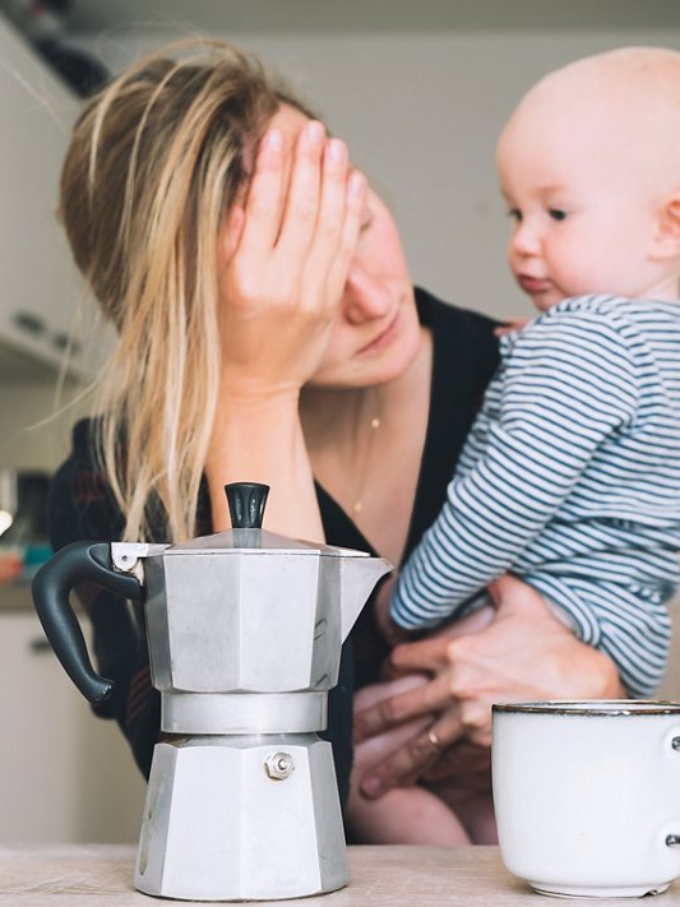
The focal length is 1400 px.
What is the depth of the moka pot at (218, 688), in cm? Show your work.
Edges: (234, 482), (234, 902)
Real size ≈ 19.7 cm
Size in pixels = 902 − 482 = 420 px
Depth = focal length × real size ÷ size in pixels = 1400 × 19.7 ÷ 420 = 65.7 cm
